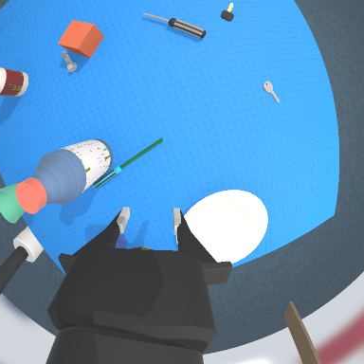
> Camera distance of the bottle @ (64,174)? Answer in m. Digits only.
0.134
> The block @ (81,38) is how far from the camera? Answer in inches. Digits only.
5.8
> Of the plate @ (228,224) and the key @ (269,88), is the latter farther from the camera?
no
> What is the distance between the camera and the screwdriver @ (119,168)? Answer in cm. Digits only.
25.7
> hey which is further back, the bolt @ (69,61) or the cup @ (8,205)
cup
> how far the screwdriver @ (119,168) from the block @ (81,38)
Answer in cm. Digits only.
21.8
